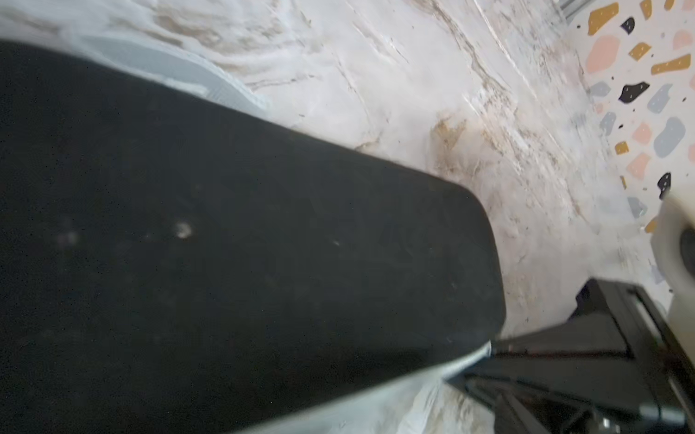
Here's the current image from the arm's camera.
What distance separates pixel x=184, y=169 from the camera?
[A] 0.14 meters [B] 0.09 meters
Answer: [B] 0.09 meters
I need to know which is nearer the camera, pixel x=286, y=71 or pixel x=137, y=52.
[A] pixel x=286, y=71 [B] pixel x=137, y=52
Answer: [B] pixel x=137, y=52
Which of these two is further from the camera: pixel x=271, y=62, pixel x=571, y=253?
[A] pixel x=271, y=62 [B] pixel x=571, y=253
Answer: [B] pixel x=571, y=253
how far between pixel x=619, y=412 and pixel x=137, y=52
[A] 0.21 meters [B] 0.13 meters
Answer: [A] 0.21 meters
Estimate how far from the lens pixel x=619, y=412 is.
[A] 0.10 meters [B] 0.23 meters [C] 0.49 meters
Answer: [A] 0.10 meters
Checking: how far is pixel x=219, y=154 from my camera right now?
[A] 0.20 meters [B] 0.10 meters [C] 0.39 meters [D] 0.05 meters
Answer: [B] 0.10 meters
